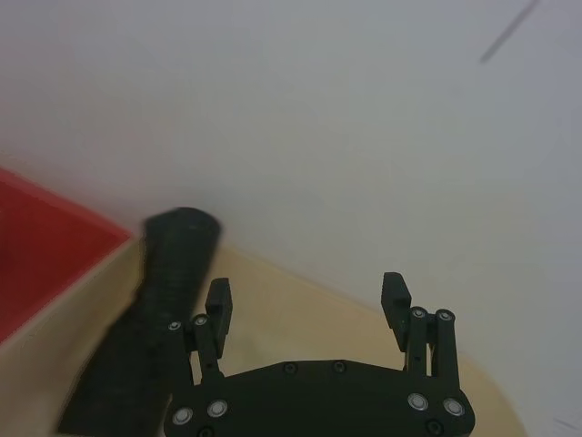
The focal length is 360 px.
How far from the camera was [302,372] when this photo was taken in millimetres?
111

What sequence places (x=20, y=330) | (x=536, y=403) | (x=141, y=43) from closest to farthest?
(x=20, y=330) < (x=141, y=43) < (x=536, y=403)

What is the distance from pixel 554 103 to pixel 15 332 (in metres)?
0.336

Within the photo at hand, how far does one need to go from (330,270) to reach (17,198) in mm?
267

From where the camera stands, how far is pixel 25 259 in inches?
11.75

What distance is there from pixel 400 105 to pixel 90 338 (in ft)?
0.890

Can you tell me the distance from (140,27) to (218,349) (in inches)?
9.78

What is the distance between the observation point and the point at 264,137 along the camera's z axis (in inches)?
11.04

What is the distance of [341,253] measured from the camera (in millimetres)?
306

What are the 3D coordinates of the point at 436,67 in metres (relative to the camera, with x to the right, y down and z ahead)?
(0.092, -0.097, 0.229)

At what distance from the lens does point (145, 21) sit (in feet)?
0.871

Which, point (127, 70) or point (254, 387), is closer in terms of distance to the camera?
point (254, 387)

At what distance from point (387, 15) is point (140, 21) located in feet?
0.593

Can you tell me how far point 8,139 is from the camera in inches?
13.45

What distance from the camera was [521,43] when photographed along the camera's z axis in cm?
21.1

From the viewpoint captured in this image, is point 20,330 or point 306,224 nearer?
point 20,330

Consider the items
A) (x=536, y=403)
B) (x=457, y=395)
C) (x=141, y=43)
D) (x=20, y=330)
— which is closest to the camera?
(x=457, y=395)

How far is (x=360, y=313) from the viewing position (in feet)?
1.007

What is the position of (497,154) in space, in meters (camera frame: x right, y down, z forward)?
(0.140, -0.044, 0.241)

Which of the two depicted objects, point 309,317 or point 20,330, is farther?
point 309,317

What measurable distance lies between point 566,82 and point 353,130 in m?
0.131

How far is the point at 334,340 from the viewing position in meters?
0.318

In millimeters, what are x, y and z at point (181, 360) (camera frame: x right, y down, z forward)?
(-41, 53, 132)
